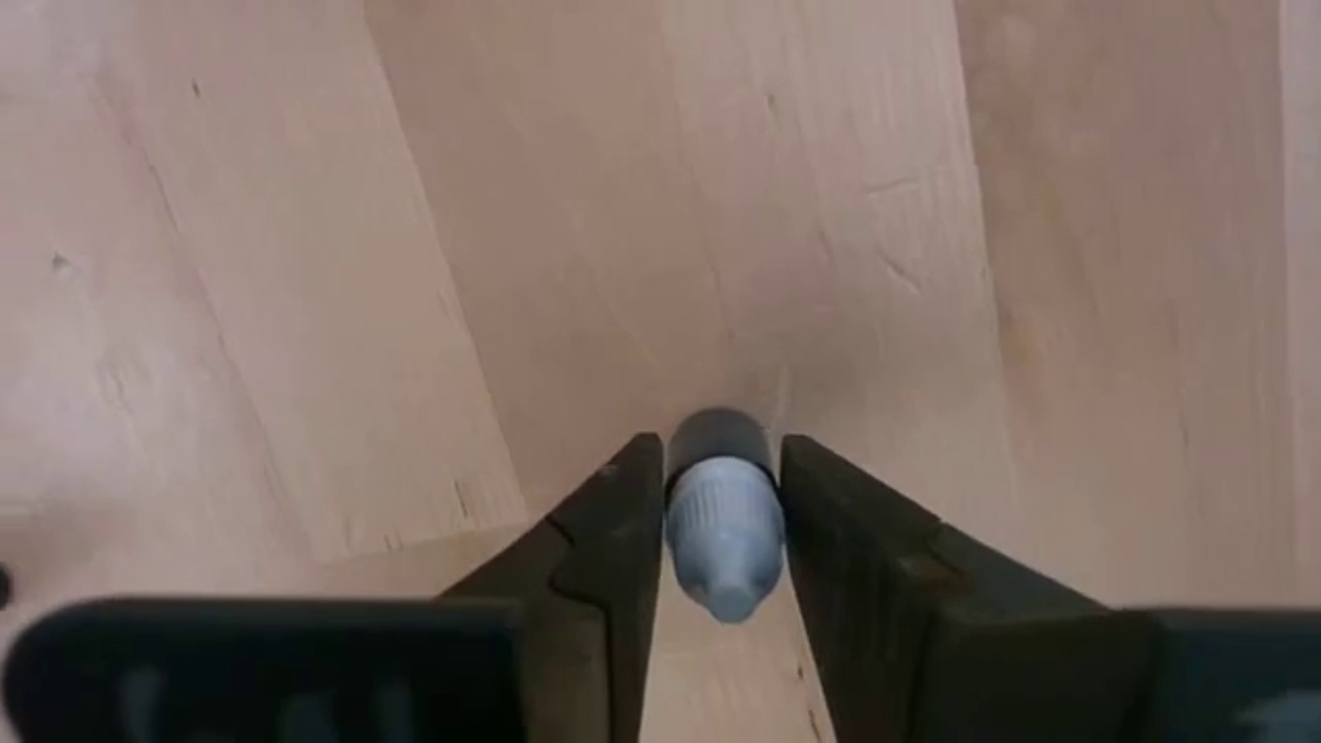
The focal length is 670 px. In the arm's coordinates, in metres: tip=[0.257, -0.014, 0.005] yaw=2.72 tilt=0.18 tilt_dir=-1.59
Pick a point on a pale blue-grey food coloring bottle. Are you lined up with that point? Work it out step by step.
Pale blue-grey food coloring bottle: at (721, 529)
Spot straight below the gripper: (723, 483)
Error right in the picture ≈ -0.001 m
Error up in the picture ≈ 0.001 m
Picture right, in the arm's axes = (cos(yaw), sin(yaw)) = (cos(2.72), sin(2.72)) = (-0.912, 0.409)
Picture up, in the arm's axes = (-sin(yaw), cos(yaw)) = (-0.409, -0.912)
Move = error right * picture right + error up * picture up = -0.001 * (-0.912, 0.409) + 0.001 * (-0.409, -0.912) = (0.001, -0.001) m
New position = tip + move = (0.257, -0.014) + (0.001, -0.001) = (0.258, -0.015) m
Length of the move = sqrt(0.001^2 + (-0.001)^2) = 0.001 m
Lined up (within 0.02 m)? 0.001 < 0.02, so yes
